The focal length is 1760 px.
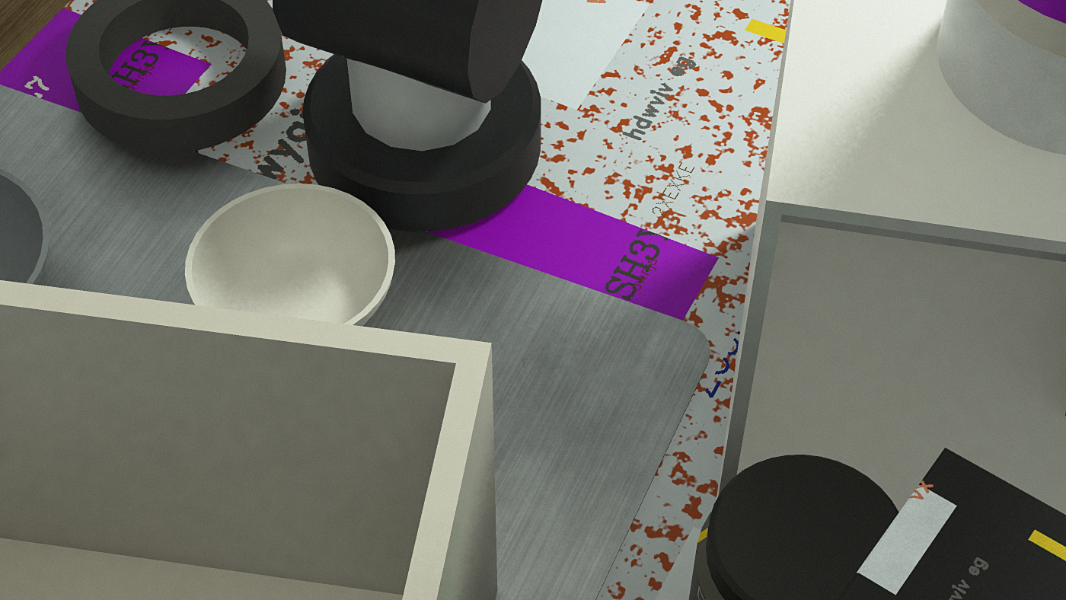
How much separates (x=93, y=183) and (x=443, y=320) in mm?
195

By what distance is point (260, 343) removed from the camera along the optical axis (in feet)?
1.974

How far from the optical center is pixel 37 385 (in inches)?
25.40

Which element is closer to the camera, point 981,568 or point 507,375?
point 981,568

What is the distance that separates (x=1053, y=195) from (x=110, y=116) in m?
0.495

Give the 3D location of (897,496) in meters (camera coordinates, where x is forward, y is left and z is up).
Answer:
(0.756, -0.156, -0.084)

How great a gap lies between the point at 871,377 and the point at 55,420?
357mm

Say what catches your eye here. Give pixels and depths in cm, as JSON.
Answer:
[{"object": "bowl", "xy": [293, 256], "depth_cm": 83.8}]

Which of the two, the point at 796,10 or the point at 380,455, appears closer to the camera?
the point at 796,10

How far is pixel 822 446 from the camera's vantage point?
0.771 metres

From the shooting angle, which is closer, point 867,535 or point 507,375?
point 867,535

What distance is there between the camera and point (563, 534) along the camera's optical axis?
2.455 ft

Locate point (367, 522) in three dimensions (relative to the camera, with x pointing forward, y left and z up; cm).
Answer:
(68.5, 6.4, -8.7)

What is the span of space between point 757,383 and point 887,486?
75 millimetres

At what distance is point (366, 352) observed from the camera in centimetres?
59.7

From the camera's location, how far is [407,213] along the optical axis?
2.748ft

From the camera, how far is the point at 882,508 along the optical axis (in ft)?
2.053

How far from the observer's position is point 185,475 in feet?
2.227
